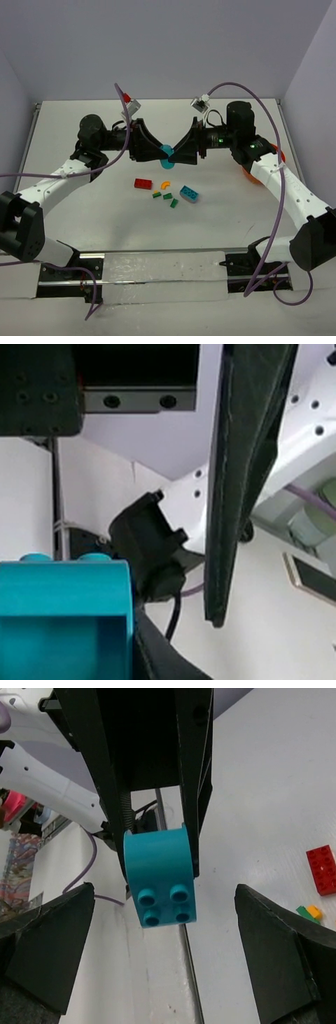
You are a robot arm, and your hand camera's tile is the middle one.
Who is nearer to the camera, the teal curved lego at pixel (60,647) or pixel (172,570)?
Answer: teal curved lego at pixel (60,647)
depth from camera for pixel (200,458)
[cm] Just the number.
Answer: 89
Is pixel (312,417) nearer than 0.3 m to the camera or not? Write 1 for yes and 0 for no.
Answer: 0
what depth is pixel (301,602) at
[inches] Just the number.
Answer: 38
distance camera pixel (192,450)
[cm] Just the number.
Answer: 88
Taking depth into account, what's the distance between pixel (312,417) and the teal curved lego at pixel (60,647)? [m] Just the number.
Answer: 0.40
